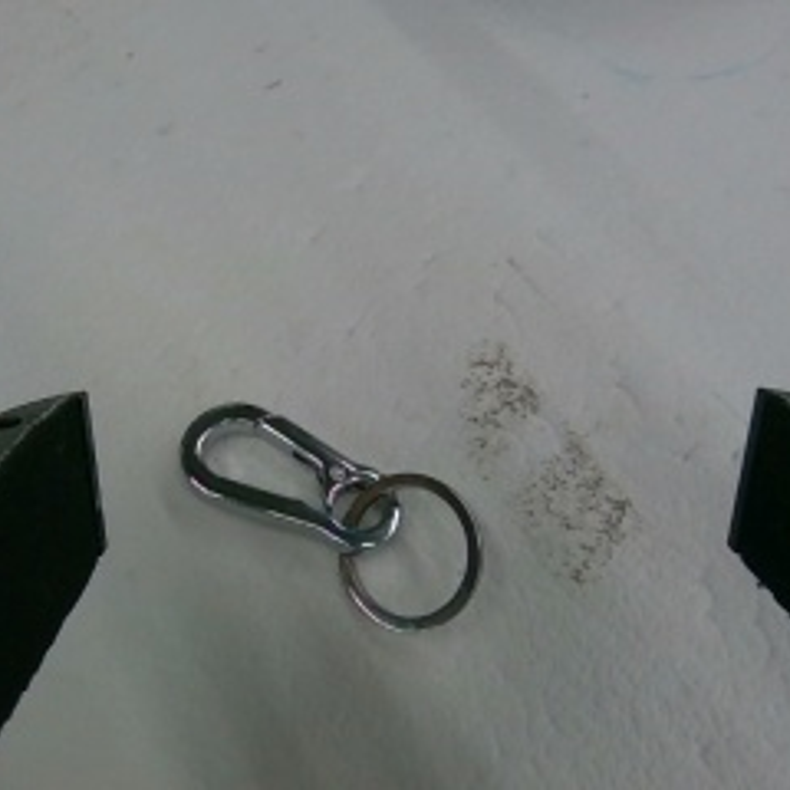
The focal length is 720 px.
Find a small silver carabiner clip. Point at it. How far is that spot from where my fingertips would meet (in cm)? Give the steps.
Where the fingertips would meet: pixel (394, 436), depth ≈ 11.2 cm
Small silver carabiner clip: pixel (340, 475), depth ≈ 15.2 cm
Forward = object depth - fingertip depth = 15.2 - 11.2 = 4.0 cm
Right of the fingertips ≈ -0.8 cm
Down from the fingertips ≈ 1.1 cm
Straight-line distance = sqrt(forward^2 + right^2 + down^2) = sqrt(4.0^2 + (-0.8)^2 + 1.1^2) = 4.2 cm
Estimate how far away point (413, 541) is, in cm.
15.1
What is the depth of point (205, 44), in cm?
21.0
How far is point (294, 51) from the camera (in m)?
0.21
